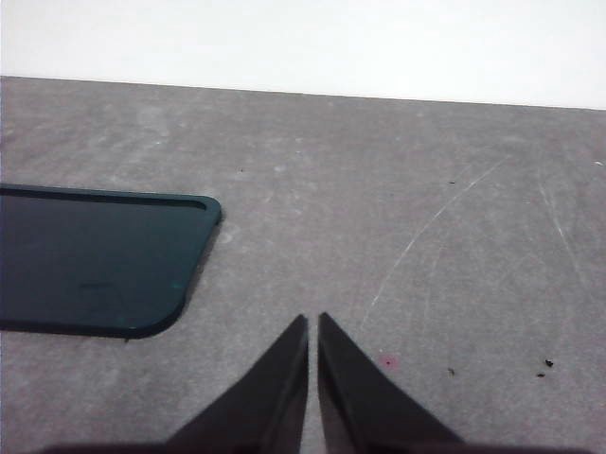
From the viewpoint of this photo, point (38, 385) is 0.23 m away.
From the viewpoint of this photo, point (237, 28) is 0.65 m away.
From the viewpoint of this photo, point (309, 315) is 0.29 m away.
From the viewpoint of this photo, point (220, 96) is 0.66 m away.
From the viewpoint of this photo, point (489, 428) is 0.22 m away.
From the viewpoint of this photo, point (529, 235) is 0.38 m away.
